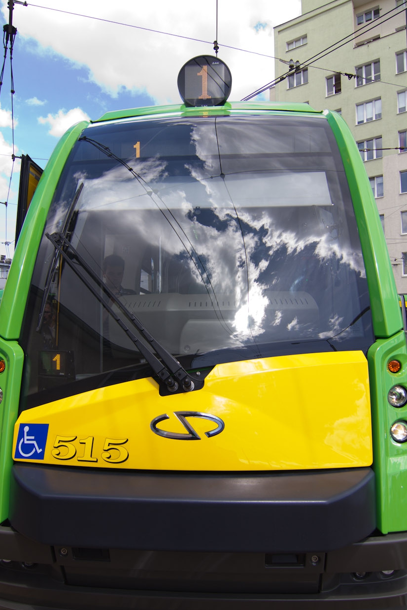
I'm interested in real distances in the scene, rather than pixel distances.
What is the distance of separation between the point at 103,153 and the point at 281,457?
1.78 meters

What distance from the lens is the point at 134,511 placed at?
1.82 m

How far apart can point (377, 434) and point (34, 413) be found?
4.59ft

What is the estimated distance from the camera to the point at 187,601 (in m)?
1.91

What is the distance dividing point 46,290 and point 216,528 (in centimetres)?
127

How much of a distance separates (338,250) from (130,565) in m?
1.61

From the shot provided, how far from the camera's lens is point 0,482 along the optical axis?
2.03 m

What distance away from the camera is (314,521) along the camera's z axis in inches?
70.2

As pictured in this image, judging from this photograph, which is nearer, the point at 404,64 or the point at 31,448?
the point at 31,448

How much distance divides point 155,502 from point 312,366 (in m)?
0.80

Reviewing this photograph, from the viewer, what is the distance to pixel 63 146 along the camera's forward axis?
8.71 feet

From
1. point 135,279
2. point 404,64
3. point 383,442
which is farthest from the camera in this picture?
point 404,64

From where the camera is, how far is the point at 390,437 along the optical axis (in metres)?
1.99

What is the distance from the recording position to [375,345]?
208cm

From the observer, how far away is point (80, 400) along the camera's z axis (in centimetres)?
206

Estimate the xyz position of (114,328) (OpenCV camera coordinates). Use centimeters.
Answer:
(-39, 10, 219)

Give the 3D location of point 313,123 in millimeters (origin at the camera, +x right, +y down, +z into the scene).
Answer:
(596, -983, 2701)

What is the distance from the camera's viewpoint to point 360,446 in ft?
6.43

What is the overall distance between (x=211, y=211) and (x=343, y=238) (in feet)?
2.09

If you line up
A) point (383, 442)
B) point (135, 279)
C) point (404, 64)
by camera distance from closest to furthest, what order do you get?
point (383, 442) < point (135, 279) < point (404, 64)

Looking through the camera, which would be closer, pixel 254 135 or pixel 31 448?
pixel 31 448

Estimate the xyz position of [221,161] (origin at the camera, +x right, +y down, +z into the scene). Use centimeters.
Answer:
(9, -74, 256)

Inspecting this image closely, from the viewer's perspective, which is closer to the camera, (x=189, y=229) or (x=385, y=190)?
(x=189, y=229)
